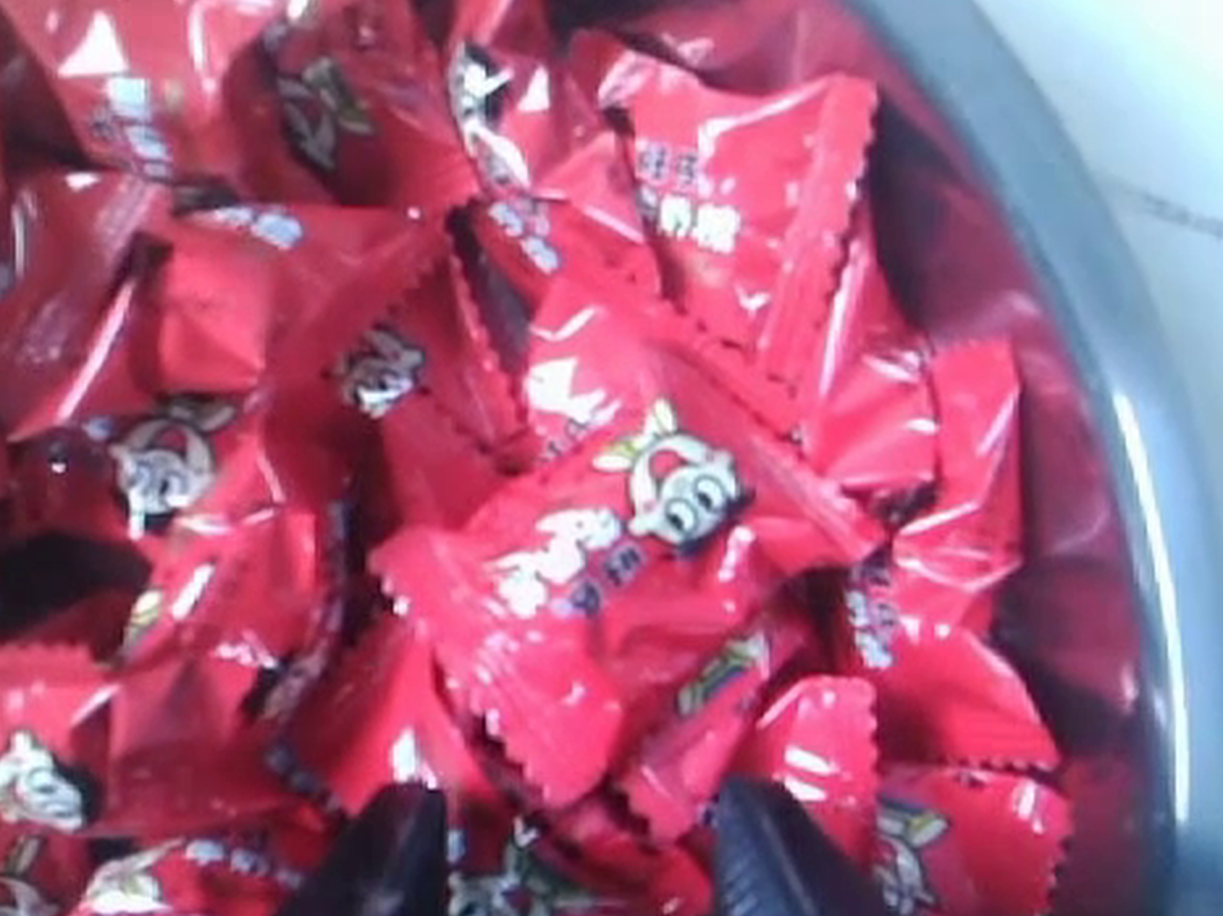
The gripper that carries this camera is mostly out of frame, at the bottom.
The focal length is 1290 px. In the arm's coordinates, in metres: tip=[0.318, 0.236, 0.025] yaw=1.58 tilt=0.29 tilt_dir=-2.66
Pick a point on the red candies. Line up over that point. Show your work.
Red candies: at (620, 515)
Spot straight below the gripper: (594, 838)
Offset right in the image ≈ 0.001 m
Offset up in the image ≈ 0.032 m
Image right, in the arm's axes = (cos(yaw), sin(yaw)) = (cos(1.58), sin(1.58)) = (-0.009, 1.000)
Image up, in the arm's axes = (-sin(yaw), cos(yaw)) = (-1.000, -0.009)
Move = offset right × image right + offset up × image up = 0.001 × (-0.009, 1.000) + 0.032 × (-1.000, -0.009) = (-0.032, 0.001) m
Goal = tip + move = (0.318, 0.236) + (-0.032, 0.001) = (0.286, 0.237) m
Distance to move = √((-0.032)² + 0.001²) = 0.032 m
Lined up to begin with (within 0.02 m)? 0.032 ≥ 0.02, so no
